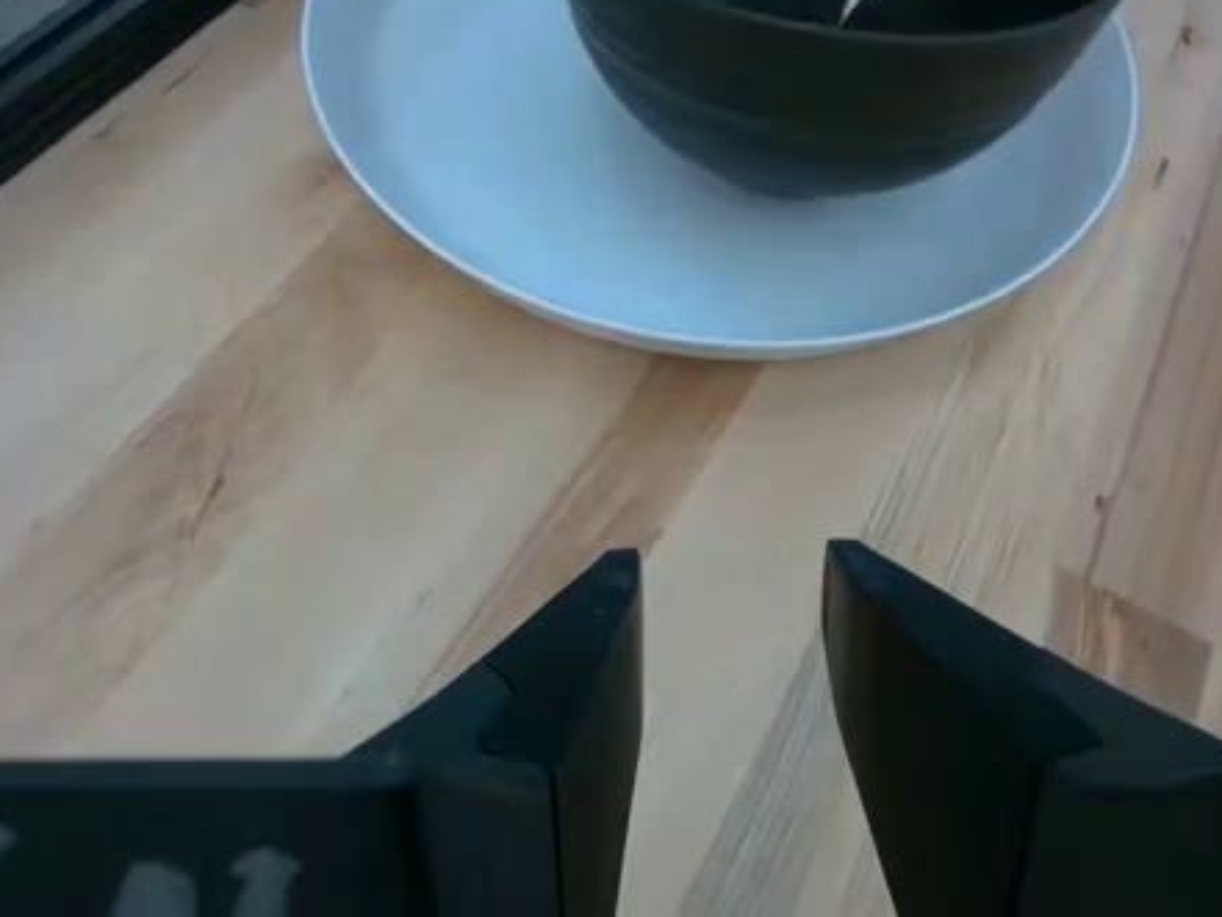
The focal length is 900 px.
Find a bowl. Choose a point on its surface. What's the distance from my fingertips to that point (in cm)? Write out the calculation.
Where the fingertips would meet: at (729, 585), depth ≈ 11.0 cm
Bowl: at (813, 109), depth ≈ 19.7 cm
Ahead = object depth − fingertip depth = 19.7 − 11.0 = 8.7 cm
Right of the fingertips ≈ 2.7 cm
Down from the fingertips ≈ -8.9 cm
Straight-line distance = √(ahead² + right² + down²) = √(8.7² + 2.7² + (-8.9)²) = 12.7 cm
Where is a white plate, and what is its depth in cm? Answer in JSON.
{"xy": [486, 139], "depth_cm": 27.3}
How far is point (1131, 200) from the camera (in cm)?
28.5
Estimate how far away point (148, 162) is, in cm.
26.5
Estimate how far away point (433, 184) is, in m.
0.260
